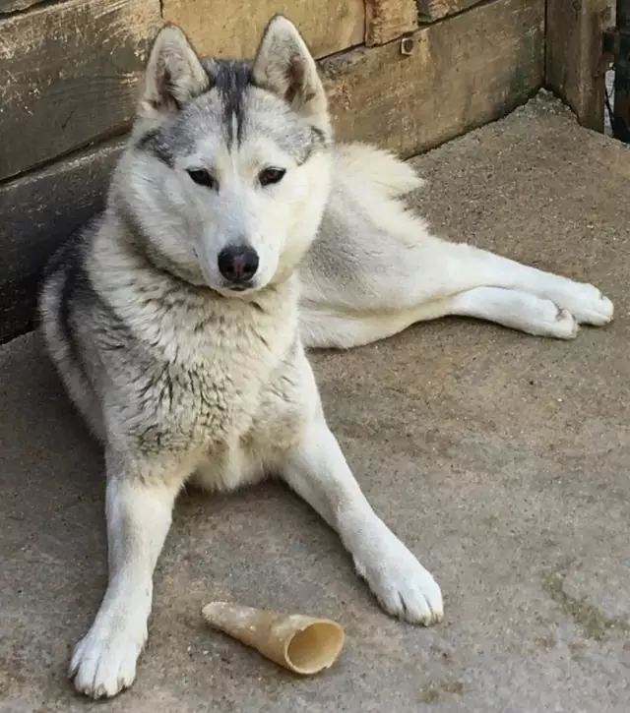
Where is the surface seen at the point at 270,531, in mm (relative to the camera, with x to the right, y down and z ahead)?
(-103, 402, 2467)

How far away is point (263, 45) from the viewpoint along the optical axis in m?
2.25

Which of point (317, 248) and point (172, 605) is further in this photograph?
point (317, 248)

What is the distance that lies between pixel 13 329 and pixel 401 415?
119 cm

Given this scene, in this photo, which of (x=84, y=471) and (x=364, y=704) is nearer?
(x=364, y=704)

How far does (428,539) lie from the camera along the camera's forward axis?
2416 millimetres

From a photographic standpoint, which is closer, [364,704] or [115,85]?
[364,704]

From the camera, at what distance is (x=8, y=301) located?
10.2ft

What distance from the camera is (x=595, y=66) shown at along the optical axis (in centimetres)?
431

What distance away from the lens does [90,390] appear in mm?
2596

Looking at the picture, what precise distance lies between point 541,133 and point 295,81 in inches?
83.3

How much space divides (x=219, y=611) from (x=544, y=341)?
1396 millimetres

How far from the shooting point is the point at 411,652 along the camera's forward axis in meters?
2.12

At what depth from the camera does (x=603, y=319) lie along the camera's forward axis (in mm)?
3135

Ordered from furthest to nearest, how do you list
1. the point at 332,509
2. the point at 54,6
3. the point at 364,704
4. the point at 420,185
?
the point at 420,185
the point at 54,6
the point at 332,509
the point at 364,704

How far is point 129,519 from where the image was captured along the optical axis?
229cm

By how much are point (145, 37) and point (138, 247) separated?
1.04 m

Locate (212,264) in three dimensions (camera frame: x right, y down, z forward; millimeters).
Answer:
(-205, -184, 2145)

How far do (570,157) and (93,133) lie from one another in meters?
1.85

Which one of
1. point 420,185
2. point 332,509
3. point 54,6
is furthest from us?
point 420,185

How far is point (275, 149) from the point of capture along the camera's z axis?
2227 mm

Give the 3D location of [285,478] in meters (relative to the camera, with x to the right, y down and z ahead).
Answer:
(-0.07, 0.29, 2.57)

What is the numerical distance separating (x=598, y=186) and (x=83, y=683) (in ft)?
8.75
